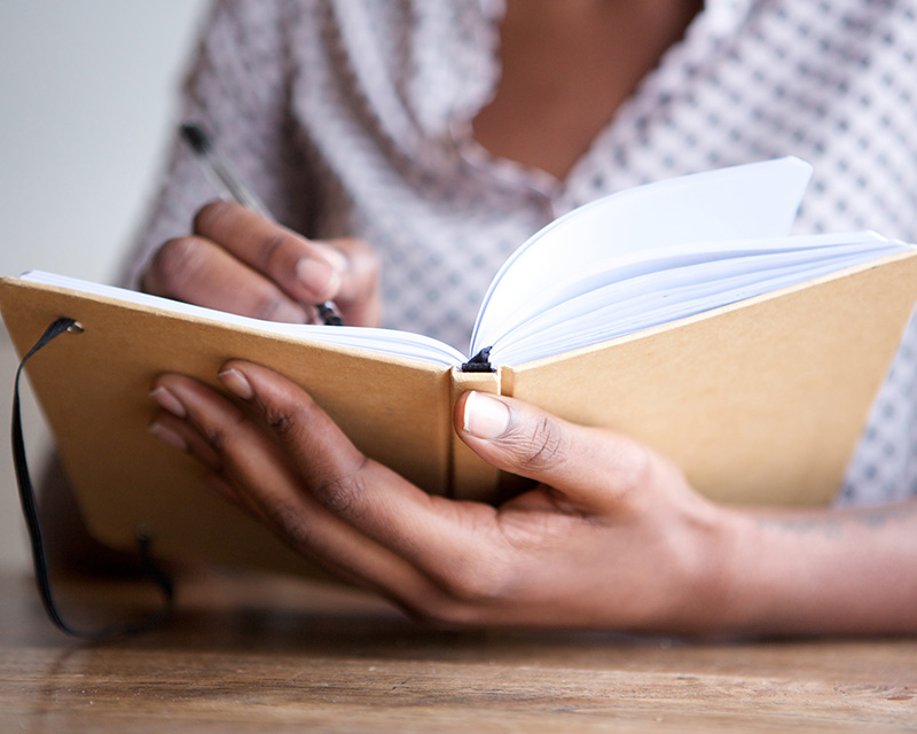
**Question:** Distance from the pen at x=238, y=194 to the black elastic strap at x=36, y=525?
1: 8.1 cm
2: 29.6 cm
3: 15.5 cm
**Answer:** 3: 15.5 cm

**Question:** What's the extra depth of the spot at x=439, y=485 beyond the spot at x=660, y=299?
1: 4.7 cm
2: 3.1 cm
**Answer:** 1: 4.7 cm

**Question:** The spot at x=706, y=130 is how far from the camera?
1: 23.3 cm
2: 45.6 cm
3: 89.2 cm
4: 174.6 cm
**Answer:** 2: 45.6 cm

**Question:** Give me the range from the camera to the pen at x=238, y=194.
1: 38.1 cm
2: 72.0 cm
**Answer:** 1: 38.1 cm

